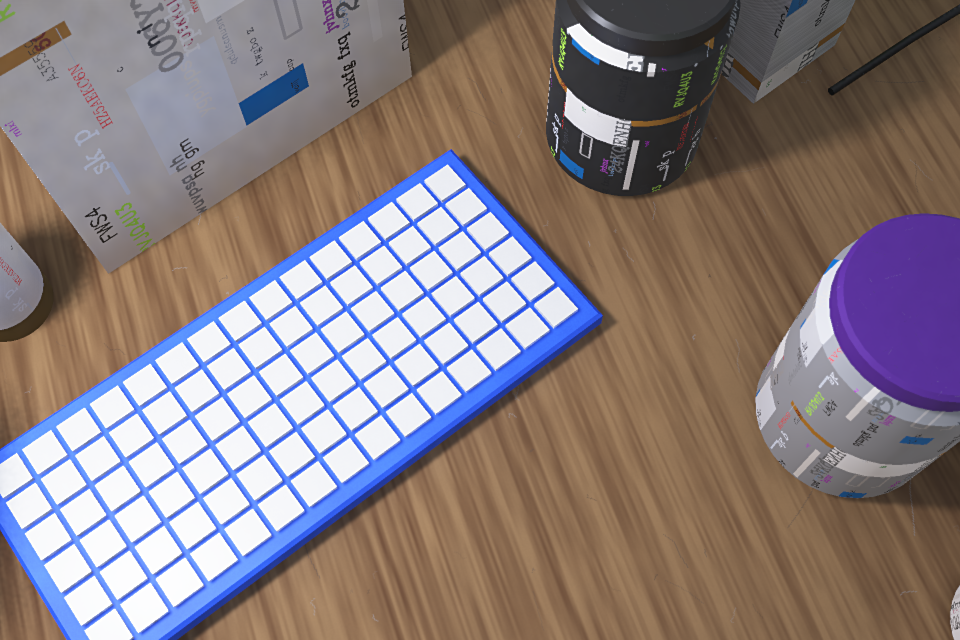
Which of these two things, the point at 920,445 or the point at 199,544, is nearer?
the point at 920,445

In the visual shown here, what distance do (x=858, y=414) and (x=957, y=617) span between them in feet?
0.422

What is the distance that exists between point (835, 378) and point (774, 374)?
7.3 cm

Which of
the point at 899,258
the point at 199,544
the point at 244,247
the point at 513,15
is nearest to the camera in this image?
the point at 899,258

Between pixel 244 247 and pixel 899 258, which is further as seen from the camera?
pixel 244 247

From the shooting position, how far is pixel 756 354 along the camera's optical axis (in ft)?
1.863

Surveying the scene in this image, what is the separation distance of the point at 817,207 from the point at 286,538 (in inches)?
13.25

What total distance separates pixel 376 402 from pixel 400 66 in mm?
204

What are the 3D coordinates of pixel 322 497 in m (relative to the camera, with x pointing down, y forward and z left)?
(0.085, 0.523, 0.076)

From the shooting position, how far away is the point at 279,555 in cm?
51.6

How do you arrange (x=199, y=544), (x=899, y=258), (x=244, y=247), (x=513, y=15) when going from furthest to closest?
(x=513, y=15) → (x=244, y=247) → (x=199, y=544) → (x=899, y=258)

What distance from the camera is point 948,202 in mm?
603

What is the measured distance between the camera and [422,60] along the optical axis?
646 mm

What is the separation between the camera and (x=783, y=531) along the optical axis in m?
0.530

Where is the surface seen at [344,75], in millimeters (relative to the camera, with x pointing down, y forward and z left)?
(-134, 596, 74)

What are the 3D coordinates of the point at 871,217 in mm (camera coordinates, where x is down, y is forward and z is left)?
(-57, 600, -216)

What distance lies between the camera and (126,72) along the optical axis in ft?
1.593

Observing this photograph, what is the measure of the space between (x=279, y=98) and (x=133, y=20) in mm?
116

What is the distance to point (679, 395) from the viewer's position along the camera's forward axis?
0.559 m

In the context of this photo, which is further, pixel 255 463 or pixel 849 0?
pixel 849 0

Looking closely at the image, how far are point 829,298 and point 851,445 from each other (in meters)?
0.072

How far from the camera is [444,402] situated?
0.541 m

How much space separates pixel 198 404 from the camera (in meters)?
0.542
